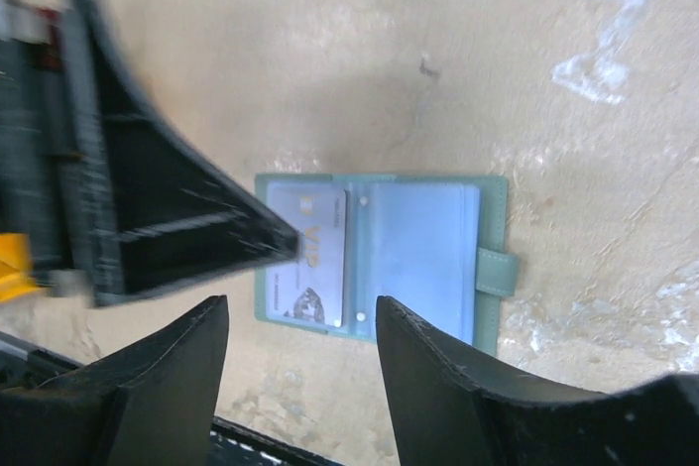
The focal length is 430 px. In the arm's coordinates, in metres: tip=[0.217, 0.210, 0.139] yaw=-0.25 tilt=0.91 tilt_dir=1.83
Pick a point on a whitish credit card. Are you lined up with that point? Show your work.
Whitish credit card: at (304, 283)
Spot straight below the gripper: (409, 271)
Gap right in the image: about -0.070 m
Gap up in the image: about -0.013 m
Image right, in the arm's axes = (cos(yaw), sin(yaw)) = (cos(-0.25), sin(-0.25)) = (0.969, -0.247)
Image up, in the arm's axes = (-sin(yaw), cos(yaw)) = (0.247, 0.969)
Move = gap right * image right + gap up * image up = -0.070 * (0.969, -0.247) + (-0.013) * (0.247, 0.969) = (-0.071, 0.005) m
Target = tip + move = (0.217, 0.210) + (-0.071, 0.005) = (0.146, 0.215) m
Length of the move = sqrt((-0.071)^2 + 0.005^2) = 0.071 m
Lined up (within 0.02 m)? 0.071 >= 0.02, so no
